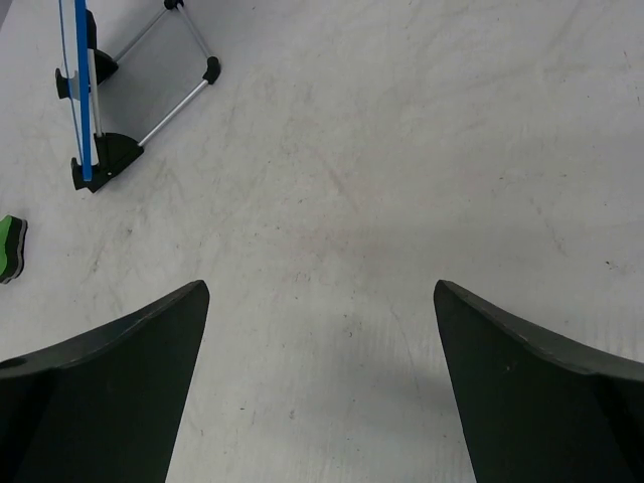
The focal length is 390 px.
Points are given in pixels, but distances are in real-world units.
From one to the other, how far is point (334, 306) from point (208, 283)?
10.6 cm

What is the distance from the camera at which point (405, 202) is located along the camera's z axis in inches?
9.39

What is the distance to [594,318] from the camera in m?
0.18

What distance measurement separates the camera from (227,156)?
1.055 feet

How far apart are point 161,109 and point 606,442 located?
16.27 inches

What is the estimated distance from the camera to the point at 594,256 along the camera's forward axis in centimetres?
18.6

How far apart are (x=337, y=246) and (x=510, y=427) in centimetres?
16.8

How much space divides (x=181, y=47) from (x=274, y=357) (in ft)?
1.08

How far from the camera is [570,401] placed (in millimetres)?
70

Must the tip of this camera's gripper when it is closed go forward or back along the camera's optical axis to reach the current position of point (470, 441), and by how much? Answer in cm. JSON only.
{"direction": "back", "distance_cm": 3.0}

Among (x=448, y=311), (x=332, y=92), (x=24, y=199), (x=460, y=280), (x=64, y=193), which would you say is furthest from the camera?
(x=24, y=199)

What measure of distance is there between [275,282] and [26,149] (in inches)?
17.52

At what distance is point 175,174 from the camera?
13.65 inches

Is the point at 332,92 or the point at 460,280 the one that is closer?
the point at 460,280

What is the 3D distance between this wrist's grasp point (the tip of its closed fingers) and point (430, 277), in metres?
0.09

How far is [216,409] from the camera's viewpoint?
0.26 meters

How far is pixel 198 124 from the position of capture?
13.81 inches

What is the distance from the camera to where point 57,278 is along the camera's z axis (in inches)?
15.22

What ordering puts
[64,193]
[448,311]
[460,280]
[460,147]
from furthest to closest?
1. [64,193]
2. [460,147]
3. [460,280]
4. [448,311]

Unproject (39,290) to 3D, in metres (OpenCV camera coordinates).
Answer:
(-0.289, 0.044, 0.396)

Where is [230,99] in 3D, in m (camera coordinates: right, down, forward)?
(-0.080, -0.128, 0.340)

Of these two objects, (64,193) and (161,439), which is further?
(64,193)

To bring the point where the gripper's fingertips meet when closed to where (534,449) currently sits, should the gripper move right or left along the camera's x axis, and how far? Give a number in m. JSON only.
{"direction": "right", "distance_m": 0.046}

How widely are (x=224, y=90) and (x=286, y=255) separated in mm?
176

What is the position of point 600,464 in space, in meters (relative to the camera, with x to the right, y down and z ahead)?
(0.046, 0.036, 0.065)

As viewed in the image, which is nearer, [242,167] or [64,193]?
[242,167]

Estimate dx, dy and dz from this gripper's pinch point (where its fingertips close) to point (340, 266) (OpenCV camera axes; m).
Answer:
(0.012, -0.006, 0.097)
